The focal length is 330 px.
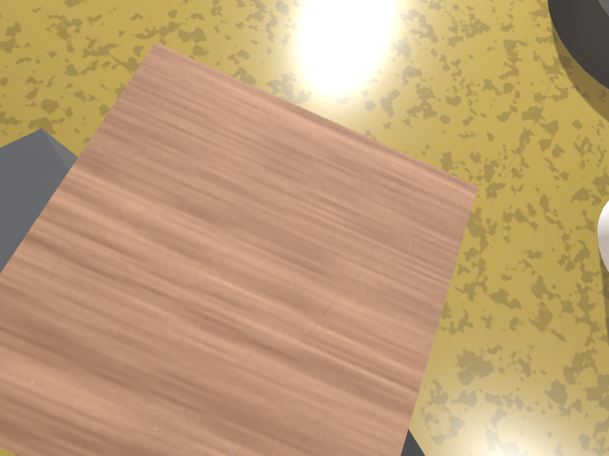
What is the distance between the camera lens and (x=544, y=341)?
0.108 meters

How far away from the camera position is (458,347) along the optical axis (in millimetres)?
104

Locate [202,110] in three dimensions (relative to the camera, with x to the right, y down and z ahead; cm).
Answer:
(-1.6, -1.8, 5.0)

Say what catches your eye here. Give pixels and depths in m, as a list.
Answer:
- block (225,281): 0.045 m

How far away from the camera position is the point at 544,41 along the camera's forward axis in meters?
0.138

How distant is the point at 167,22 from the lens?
0.386ft

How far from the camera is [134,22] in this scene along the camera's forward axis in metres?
0.116

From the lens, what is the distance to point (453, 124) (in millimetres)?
123

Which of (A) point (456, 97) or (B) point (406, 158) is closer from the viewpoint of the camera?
(B) point (406, 158)

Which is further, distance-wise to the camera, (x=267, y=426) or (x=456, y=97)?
(x=456, y=97)

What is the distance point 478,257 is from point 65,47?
15.7 centimetres

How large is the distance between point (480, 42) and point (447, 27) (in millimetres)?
15

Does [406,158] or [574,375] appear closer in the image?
[406,158]

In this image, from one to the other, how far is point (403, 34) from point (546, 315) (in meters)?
0.116

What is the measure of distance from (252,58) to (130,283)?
0.335 ft

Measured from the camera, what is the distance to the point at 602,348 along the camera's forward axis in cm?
11.0

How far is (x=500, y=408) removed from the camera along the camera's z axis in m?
0.101

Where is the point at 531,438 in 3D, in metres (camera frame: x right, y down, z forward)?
(0.070, 0.065, 0.100)
